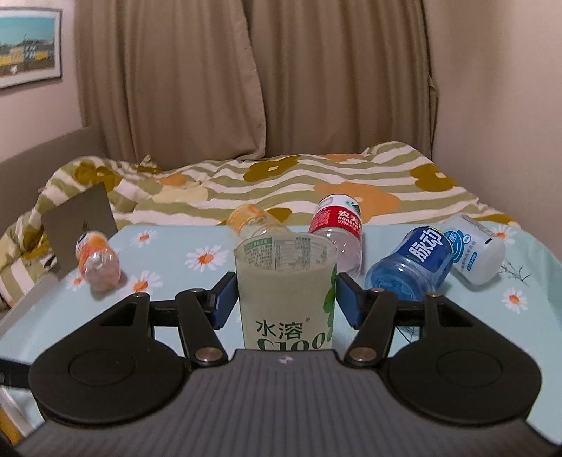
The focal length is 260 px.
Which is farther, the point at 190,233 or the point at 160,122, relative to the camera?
the point at 160,122

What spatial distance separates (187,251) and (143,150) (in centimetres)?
152.0

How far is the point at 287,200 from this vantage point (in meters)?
0.809

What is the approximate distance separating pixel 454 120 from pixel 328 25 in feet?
2.678

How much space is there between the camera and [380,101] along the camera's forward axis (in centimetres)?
134.2

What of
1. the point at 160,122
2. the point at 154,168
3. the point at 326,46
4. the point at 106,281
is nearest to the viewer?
the point at 106,281

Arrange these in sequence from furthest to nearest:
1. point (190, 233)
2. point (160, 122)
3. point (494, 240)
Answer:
point (160, 122) > point (190, 233) > point (494, 240)

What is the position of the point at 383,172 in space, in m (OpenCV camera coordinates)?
(0.417, -0.181, 1.043)

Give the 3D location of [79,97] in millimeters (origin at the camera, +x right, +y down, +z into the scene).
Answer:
(-1400, -807, 1234)

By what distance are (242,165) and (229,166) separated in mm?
80

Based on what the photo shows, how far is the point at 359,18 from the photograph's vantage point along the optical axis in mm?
1094

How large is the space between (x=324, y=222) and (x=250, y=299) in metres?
0.168

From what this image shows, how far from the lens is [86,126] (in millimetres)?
1303

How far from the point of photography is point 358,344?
61mm

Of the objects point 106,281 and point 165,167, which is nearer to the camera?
point 106,281

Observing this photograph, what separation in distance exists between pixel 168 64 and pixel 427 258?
160.6 centimetres

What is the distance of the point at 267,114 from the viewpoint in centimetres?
133.5

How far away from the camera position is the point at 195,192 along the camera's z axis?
1.011 meters

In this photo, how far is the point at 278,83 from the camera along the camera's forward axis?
4.240ft

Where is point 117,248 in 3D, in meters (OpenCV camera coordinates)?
(-0.275, 0.054, 0.367)

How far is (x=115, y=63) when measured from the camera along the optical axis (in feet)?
3.839

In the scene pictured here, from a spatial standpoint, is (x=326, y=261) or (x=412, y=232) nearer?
(x=326, y=261)

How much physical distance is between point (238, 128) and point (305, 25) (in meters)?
0.692
